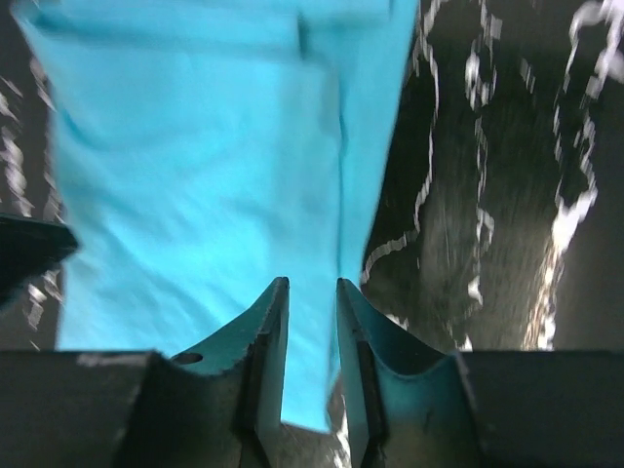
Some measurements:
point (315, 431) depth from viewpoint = 222 mm
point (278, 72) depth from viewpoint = 178 mm
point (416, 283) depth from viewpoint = 196 mm
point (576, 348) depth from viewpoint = 189 mm
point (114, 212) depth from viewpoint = 196 mm
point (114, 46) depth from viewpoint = 175 mm
